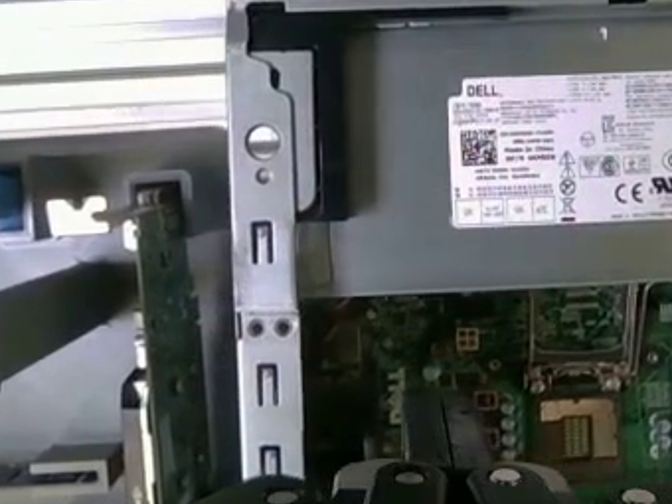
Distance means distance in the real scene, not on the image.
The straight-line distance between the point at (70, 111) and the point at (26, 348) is 0.136 meters.
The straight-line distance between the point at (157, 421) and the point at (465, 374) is 0.142 meters.
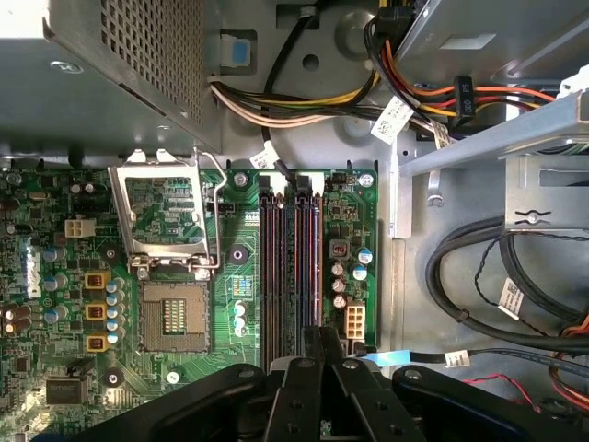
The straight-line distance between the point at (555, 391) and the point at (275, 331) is 0.177 meters.
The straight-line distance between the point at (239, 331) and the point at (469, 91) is 0.181 meters.
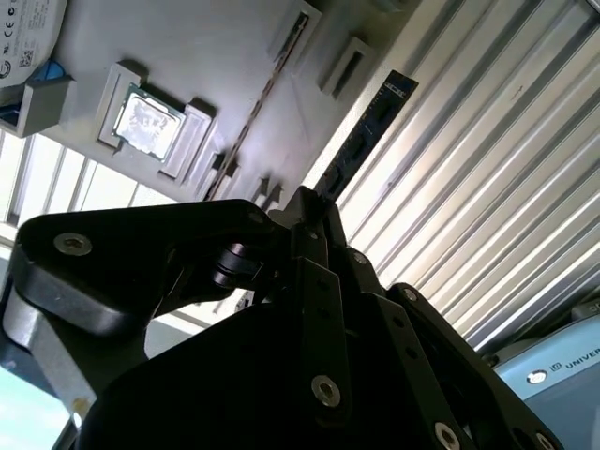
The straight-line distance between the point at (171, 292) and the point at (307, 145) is 0.182 meters.
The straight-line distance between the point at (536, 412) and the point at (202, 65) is 0.418 meters.
